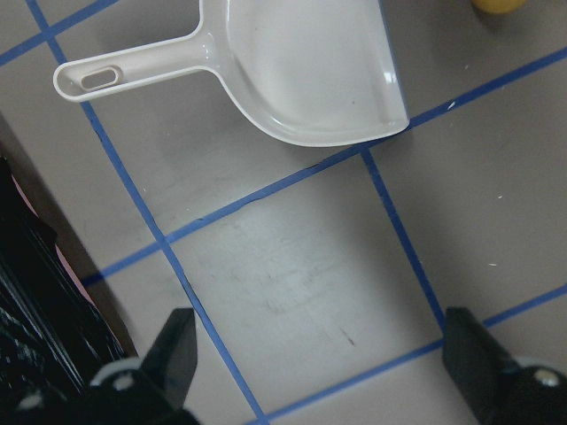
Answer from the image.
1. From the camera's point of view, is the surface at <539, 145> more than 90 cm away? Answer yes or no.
no
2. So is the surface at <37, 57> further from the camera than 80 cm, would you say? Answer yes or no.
no
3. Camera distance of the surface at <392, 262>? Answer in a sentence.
It's 45 cm away.
